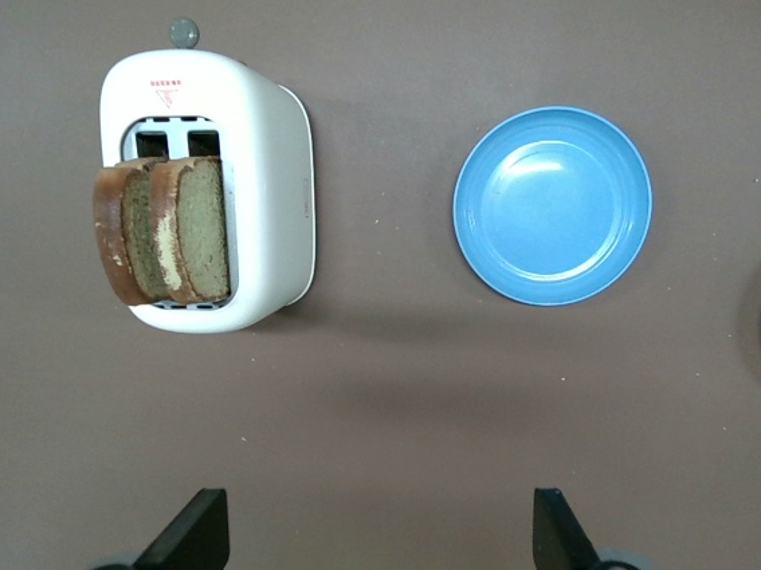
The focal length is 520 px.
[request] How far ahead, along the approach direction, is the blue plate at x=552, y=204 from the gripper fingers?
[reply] 0.388 m
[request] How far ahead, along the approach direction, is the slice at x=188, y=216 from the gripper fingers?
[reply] 0.203 m
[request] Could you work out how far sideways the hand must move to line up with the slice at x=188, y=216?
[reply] Left by 0.146 m
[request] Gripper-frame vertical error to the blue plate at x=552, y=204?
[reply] Up by 0.132 m
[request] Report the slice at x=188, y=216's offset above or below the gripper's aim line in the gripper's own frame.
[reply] Up by 0.105 m
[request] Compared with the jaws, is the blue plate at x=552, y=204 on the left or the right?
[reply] Right
